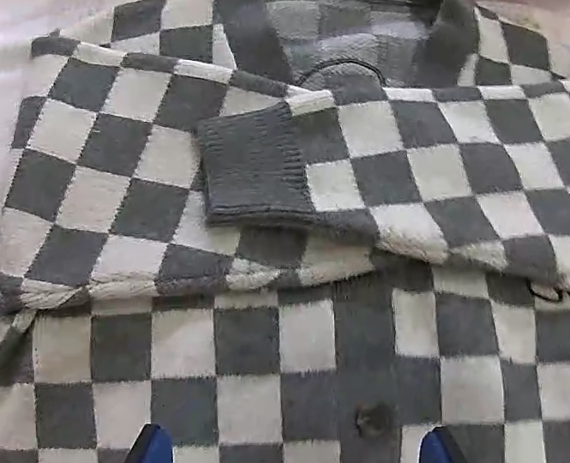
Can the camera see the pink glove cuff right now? No.
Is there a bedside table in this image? No.
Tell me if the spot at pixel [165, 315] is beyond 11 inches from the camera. Yes.
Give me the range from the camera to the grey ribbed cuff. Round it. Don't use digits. Fifteen inches.
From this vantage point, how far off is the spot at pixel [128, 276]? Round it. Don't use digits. Fourteen inches.
